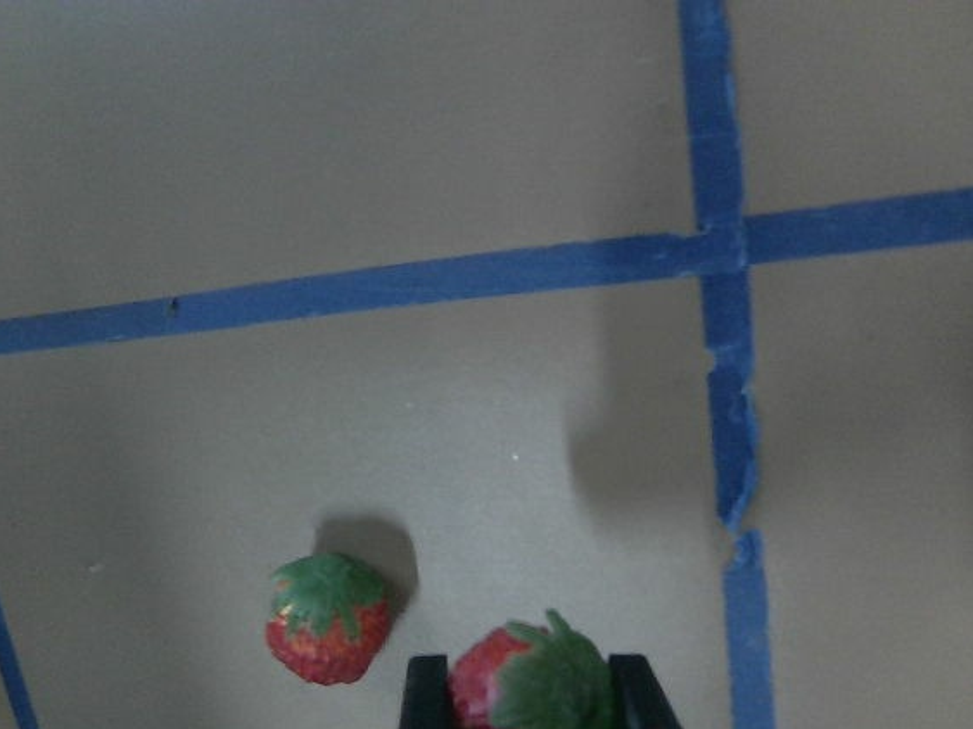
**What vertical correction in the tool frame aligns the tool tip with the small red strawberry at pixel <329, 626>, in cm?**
Up 0.3 cm.

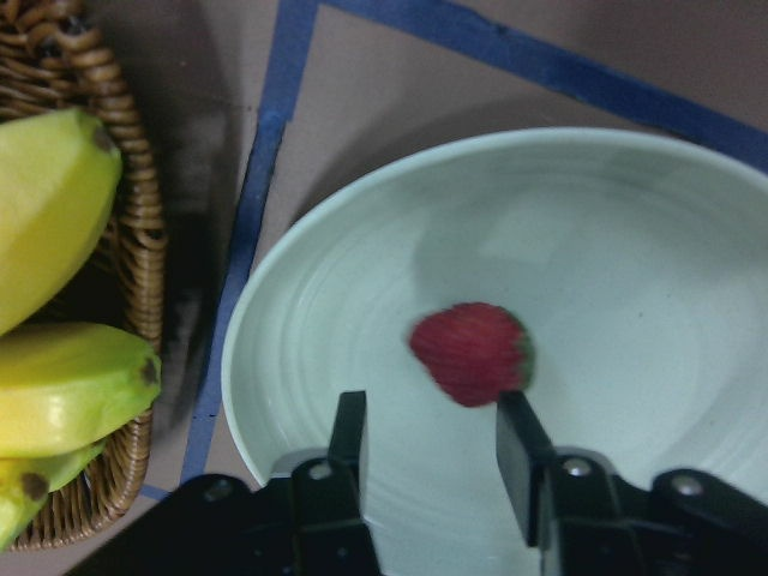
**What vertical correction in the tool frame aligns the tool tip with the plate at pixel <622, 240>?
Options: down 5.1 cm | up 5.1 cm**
up 5.1 cm

